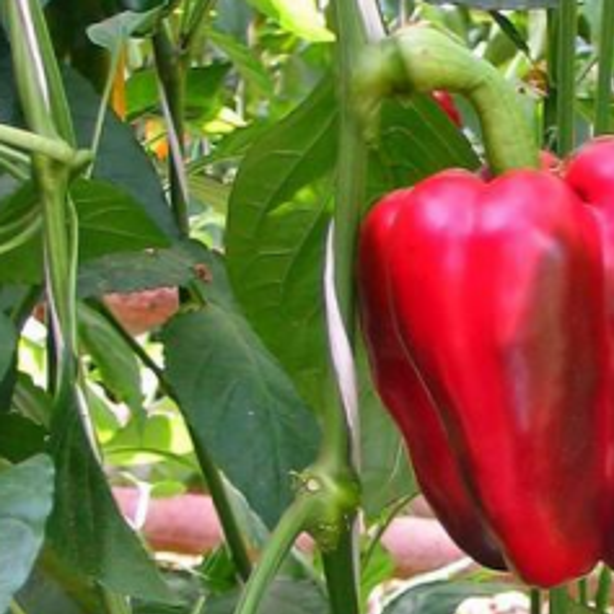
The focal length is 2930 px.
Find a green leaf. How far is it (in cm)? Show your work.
Pixel: (304, 216)
Edge pixels: (255, 327), (389, 102)
Size in the image = sqrt((389 - 255)^2 + (327 - 102)^2) = 262 px
Real size: about 6.8 cm
Depth = focal length * real size / size in the image = 2930 * 6.8 / 262 = 76.0 cm
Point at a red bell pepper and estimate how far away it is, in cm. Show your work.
Pixel: (560, 353)
Edge pixels: (545, 172), (581, 571)
Size in the image = sqrt((581 - 545)^2 + (571 - 172)^2) = 401 px
Real size: about 8.9 cm
Depth = focal length * real size / size in the image = 2930 * 8.9 / 401 = 65.0 cm
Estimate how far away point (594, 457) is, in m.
0.668
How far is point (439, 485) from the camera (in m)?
0.683
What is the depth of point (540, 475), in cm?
65.8
